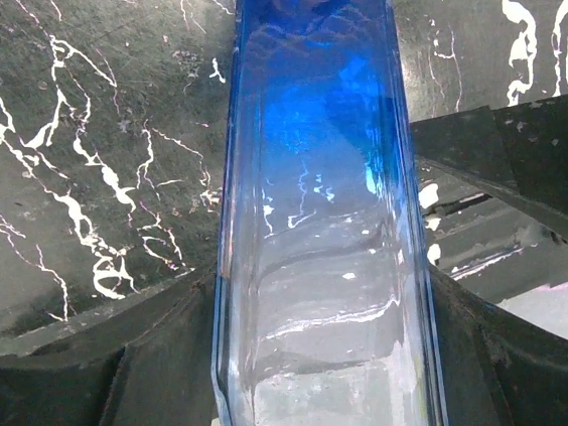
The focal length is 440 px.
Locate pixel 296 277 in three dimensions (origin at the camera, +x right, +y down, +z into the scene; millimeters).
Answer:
(4, 17, 118)

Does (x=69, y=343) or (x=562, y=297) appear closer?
(x=69, y=343)

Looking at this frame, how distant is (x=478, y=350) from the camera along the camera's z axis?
0.081 m

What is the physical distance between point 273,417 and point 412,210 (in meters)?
0.066

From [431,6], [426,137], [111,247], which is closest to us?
[426,137]

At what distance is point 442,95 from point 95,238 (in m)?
0.273

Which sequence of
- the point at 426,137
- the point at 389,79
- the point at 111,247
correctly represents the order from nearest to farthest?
1. the point at 389,79
2. the point at 426,137
3. the point at 111,247

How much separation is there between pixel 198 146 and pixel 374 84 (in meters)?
0.189

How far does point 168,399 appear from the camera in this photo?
0.090 meters

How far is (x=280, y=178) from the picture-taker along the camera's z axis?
0.129 metres

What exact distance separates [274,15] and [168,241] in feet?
0.705

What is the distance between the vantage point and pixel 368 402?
10.7 centimetres

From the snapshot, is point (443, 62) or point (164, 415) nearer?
point (164, 415)

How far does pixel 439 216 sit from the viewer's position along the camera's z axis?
0.365m

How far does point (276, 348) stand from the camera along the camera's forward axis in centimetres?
11.2

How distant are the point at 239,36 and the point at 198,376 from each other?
4.42 inches

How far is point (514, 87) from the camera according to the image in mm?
321

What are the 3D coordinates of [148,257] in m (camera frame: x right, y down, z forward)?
(-0.099, 0.033, 0.335)

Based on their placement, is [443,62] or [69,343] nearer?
[69,343]

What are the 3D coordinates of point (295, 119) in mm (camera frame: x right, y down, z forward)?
(4, -29, 136)

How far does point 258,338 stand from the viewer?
0.113 metres

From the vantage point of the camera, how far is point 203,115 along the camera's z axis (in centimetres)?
29.8

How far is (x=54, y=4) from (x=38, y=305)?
209mm
